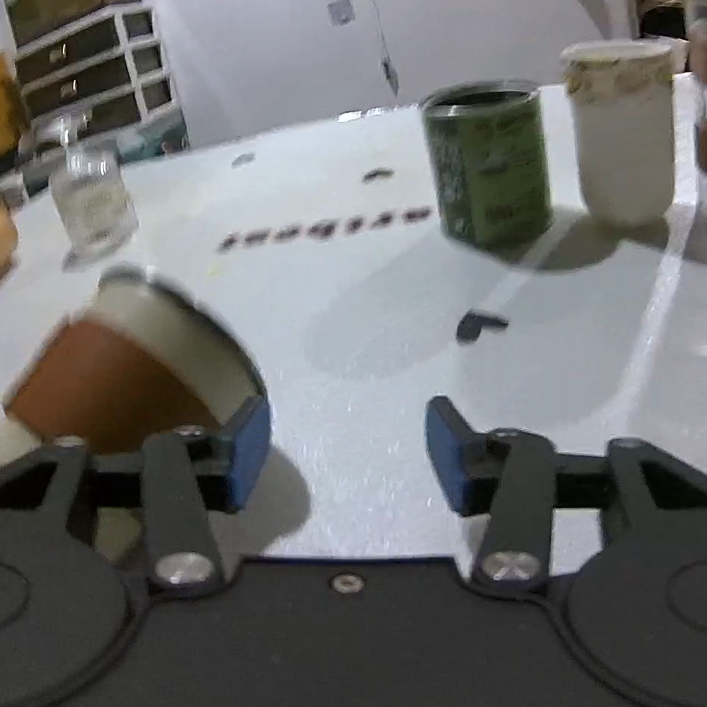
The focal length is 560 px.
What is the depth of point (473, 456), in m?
0.095
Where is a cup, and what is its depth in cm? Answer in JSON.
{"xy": [616, 83], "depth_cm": 24.7}
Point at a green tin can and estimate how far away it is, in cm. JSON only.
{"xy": [483, 130], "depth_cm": 28.2}
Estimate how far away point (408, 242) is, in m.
0.342
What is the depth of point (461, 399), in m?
0.212
